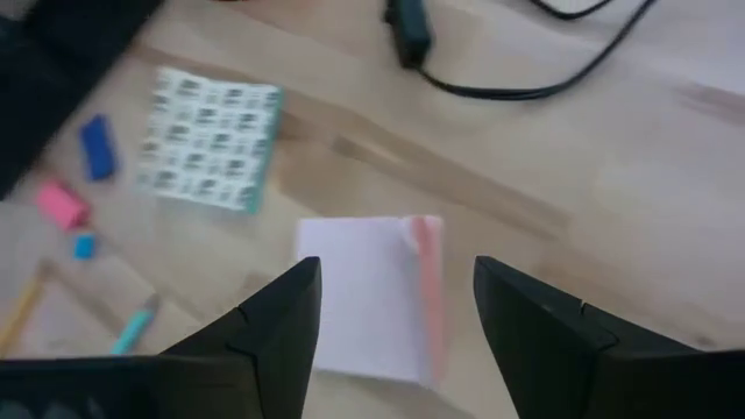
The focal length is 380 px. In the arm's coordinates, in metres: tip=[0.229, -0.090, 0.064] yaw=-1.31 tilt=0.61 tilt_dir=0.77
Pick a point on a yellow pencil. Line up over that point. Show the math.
Yellow pencil: pixel (29, 297)
Spot straight below the gripper: (444, 270)
Gap right in the image ≈ -0.288 m
Gap up in the image ≈ -0.020 m
Image right, in the arm's axes = (cos(yaw), sin(yaw)) = (cos(-1.31), sin(-1.31)) = (0.258, -0.966)
Image up, in the arm's axes = (-sin(yaw), cos(yaw)) = (0.966, 0.258)
Move = gap right × image right + gap up × image up = -0.288 × (0.258, -0.966) + (-0.020) × (0.966, 0.258) = (-0.094, 0.273) m
Target = tip + move = (0.229, -0.090) + (-0.094, 0.273) = (0.135, 0.183) m
Length of the move = √((-0.094)² + 0.273²) = 0.289 m
Lined up to begin with (within 0.02 m)? 0.289 ≥ 0.02, so no
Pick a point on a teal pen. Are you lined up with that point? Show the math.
Teal pen: pixel (135, 327)
Spot straight below the gripper: (444, 270)
Gap right in the image ≈ -0.186 m
Gap up in the image ≈ -0.035 m
Image right, in the arm's axes = (cos(yaw), sin(yaw)) = (cos(-1.31), sin(-1.31)) = (0.258, -0.966)
Image up, in the arm's axes = (-sin(yaw), cos(yaw)) = (0.966, 0.258)
Move = gap right × image right + gap up × image up = -0.186 × (0.258, -0.966) + (-0.035) × (0.966, 0.258) = (-0.082, 0.171) m
Target = tip + move = (0.229, -0.090) + (-0.082, 0.171) = (0.147, 0.081) m
Length of the move = √((-0.082)² + 0.171²) = 0.190 m
Lined up (within 0.02 m)? 0.190 ≥ 0.02, so no
